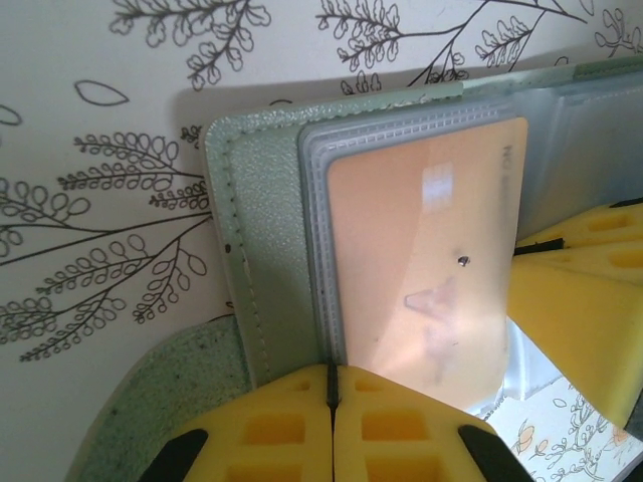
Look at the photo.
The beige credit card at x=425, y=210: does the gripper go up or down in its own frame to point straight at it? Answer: up
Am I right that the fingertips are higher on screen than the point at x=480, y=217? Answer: no
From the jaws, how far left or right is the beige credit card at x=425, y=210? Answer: 20mm to the right
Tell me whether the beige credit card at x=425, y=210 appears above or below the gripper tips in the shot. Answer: above
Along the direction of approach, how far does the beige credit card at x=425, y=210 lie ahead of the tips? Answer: 12mm
